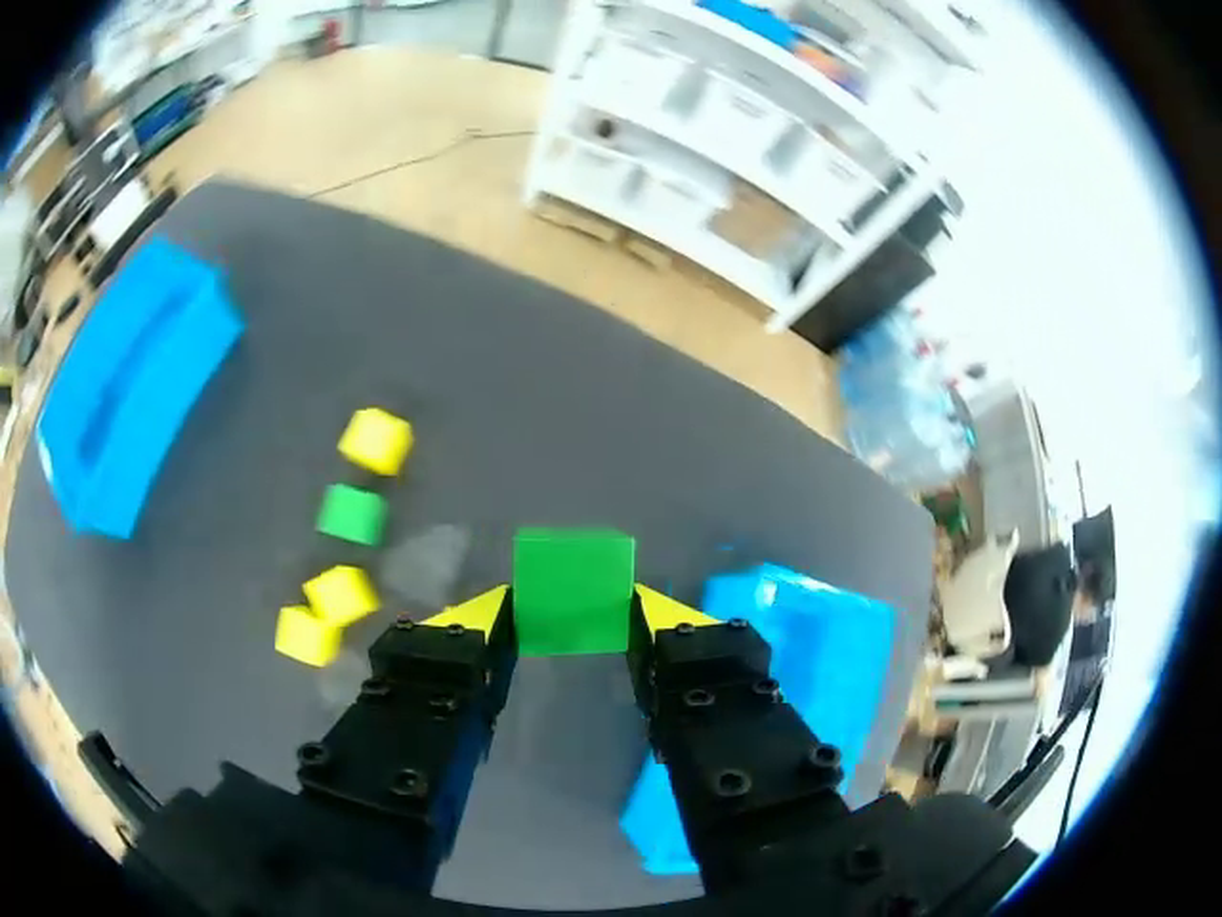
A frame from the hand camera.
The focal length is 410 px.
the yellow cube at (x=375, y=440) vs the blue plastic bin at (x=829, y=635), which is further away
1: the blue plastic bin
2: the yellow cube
1
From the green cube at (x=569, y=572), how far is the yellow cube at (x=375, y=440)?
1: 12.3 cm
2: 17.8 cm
2
